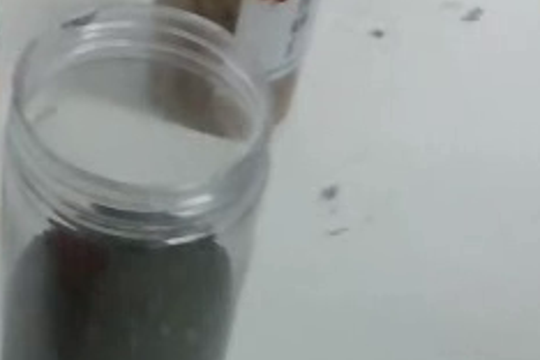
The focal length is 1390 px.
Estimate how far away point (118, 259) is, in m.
0.323
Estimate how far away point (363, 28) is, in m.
0.607
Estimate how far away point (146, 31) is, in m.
0.326
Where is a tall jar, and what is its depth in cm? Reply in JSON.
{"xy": [135, 188], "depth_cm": 30.9}
